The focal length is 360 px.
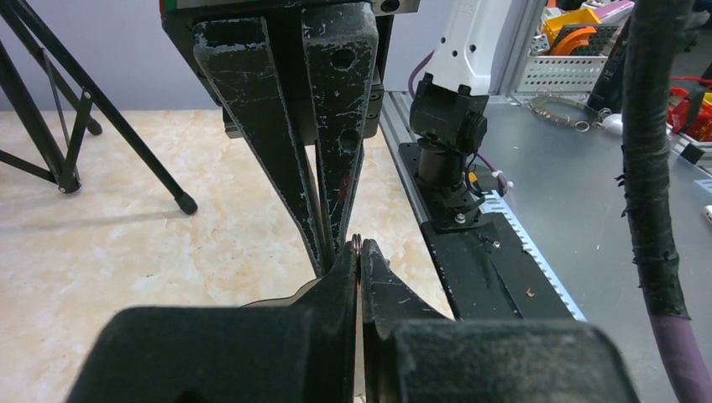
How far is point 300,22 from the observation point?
104 mm

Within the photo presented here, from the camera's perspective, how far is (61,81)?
0.466 metres

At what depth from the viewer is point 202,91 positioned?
680 millimetres

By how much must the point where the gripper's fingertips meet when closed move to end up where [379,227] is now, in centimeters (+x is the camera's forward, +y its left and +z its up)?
(30.3, -2.2, -1.2)

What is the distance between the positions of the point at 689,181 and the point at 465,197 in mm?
395

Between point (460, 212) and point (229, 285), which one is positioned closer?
point (229, 285)

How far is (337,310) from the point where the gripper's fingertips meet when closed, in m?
0.070

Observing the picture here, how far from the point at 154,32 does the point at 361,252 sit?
2.195ft

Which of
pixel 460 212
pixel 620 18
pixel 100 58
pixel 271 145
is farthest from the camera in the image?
pixel 620 18

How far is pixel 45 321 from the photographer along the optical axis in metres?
0.326

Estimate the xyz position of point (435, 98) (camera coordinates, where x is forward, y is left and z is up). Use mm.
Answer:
(418, -85, 118)

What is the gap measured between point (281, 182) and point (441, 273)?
0.300 m

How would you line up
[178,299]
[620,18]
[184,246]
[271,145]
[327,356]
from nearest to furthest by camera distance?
[327,356] < [271,145] < [178,299] < [184,246] < [620,18]

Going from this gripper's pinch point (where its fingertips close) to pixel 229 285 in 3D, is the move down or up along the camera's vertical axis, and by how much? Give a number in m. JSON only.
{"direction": "down", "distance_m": 0.067}

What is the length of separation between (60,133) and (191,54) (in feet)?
2.037

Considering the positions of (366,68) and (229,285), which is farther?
(229,285)

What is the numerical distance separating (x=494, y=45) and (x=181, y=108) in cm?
58.3

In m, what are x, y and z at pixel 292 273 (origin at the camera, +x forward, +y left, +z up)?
(0.388, 0.074, -0.077)

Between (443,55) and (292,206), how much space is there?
325 millimetres

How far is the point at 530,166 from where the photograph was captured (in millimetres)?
576

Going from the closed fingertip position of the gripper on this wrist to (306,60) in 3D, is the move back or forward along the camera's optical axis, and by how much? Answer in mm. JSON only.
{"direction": "back", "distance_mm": 43}

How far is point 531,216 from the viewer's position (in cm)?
48.4

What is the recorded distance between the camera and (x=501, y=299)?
0.377 meters

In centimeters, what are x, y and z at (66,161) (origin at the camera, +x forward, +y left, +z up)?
(41.3, 34.0, 4.6)

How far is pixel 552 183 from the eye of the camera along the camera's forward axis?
545mm

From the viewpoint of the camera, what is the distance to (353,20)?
0.102 meters

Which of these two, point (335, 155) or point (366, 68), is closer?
point (366, 68)
